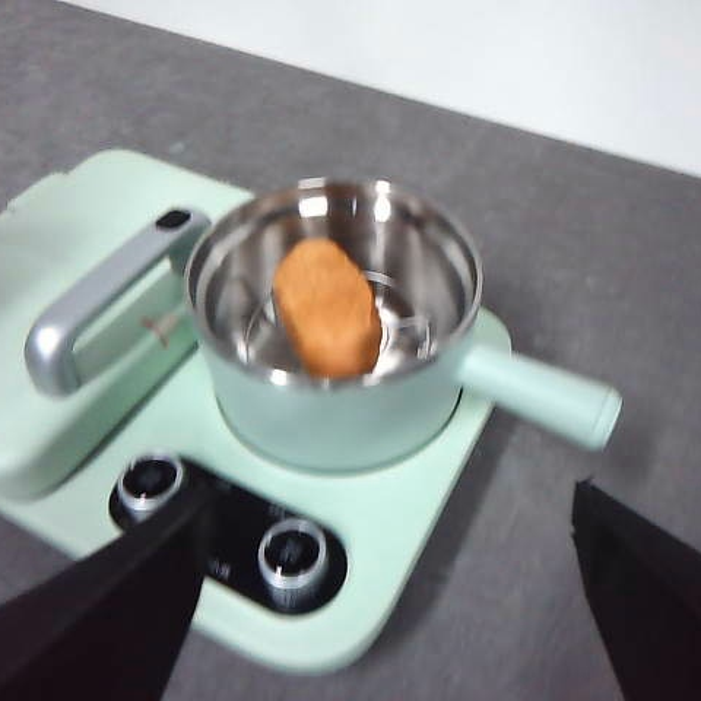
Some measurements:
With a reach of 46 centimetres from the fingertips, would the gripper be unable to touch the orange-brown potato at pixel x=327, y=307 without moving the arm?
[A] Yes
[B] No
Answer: B
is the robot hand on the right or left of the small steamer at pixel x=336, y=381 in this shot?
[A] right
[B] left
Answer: A
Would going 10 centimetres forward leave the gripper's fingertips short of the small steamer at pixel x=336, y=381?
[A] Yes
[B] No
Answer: A
